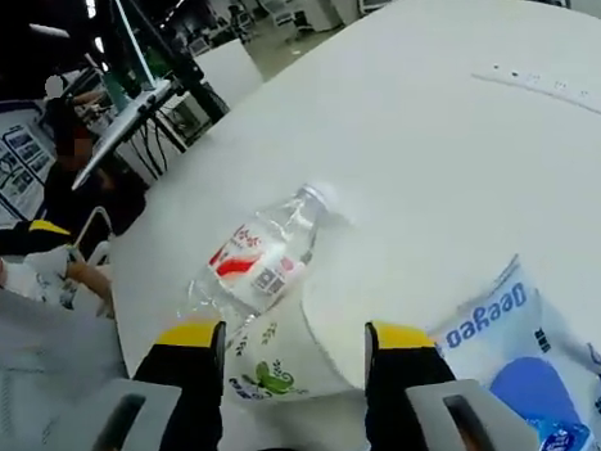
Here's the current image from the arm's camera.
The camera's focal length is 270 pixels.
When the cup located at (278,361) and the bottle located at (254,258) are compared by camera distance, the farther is the bottle.
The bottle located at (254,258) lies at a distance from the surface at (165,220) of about 277 mm.
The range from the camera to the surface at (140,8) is 370 mm.
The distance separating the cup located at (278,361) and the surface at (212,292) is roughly 85 mm.
